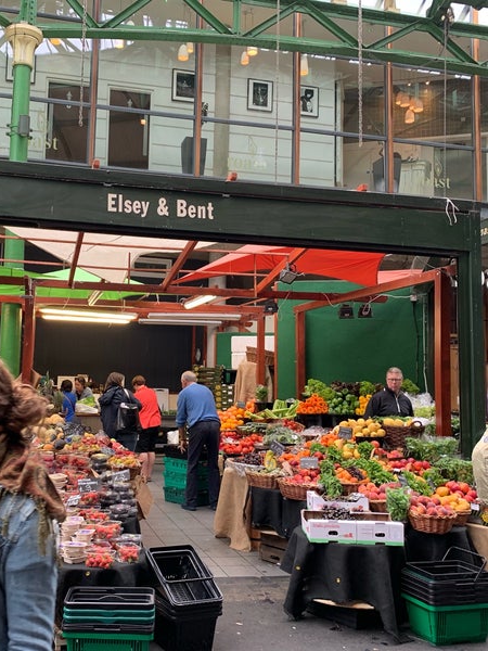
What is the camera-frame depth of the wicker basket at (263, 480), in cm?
711.3
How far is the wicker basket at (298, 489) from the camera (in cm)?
635.2
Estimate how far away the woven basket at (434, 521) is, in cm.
523.4
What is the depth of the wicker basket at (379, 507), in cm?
578.1
